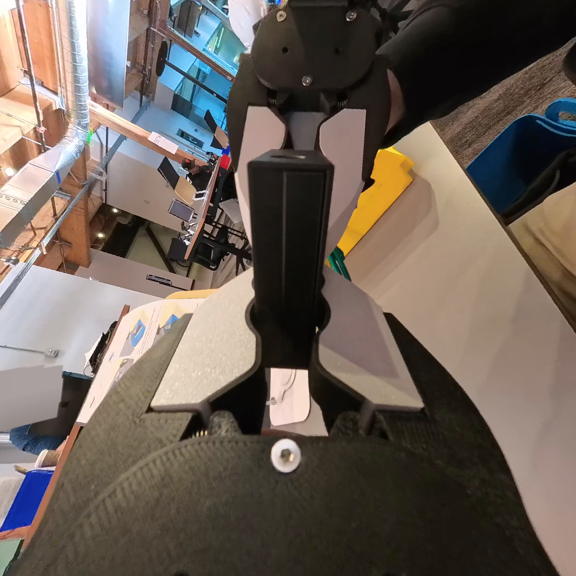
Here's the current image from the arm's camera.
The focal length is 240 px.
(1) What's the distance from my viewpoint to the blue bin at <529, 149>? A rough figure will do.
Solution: 73 centimeters
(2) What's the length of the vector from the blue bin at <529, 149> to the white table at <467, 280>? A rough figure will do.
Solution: 76 centimeters
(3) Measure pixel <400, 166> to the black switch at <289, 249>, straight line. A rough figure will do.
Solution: 43 centimeters
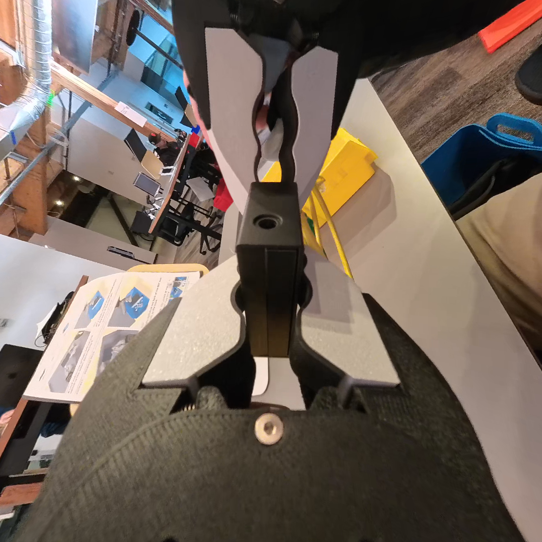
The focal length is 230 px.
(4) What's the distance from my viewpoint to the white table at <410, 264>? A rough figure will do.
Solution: 34 centimeters
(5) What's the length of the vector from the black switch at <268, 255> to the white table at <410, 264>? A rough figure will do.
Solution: 33 centimeters
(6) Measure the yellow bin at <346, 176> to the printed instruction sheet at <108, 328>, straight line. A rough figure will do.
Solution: 59 centimeters
